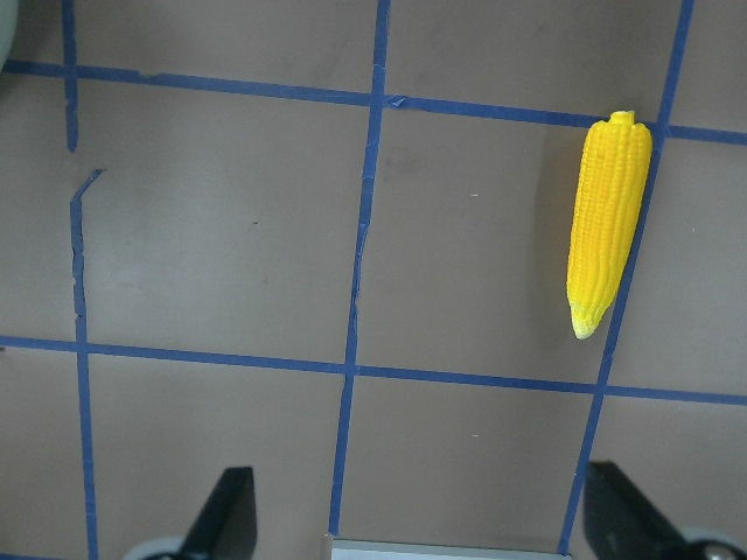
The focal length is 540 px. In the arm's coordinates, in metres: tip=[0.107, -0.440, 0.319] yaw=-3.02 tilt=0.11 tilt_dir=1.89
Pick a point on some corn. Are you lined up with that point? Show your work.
Corn: at (615, 158)
Going straight down, the gripper lands at: (384, 272)
Offset right in the picture ~ 0.174 m
Offset up in the picture ~ 0.092 m
Picture right, in the arm's axes = (cos(yaw), sin(yaw)) = (cos(-3.02), sin(-3.02)) = (-0.993, -0.121)
Picture up, in the arm's axes = (-sin(yaw), cos(yaw)) = (0.121, -0.993)
Move = offset right * picture right + offset up * picture up = 0.174 * (-0.993, -0.121) + 0.092 * (0.121, -0.993) = (-0.162, -0.112) m
Target = tip + move = (0.107, -0.440) + (-0.162, -0.112) = (-0.055, -0.552) m
Length of the move = sqrt((-0.162)**2 + (-0.112)**2) = 0.197 m
Lined up (within 0.02 m)? 0.197 >= 0.02, so no
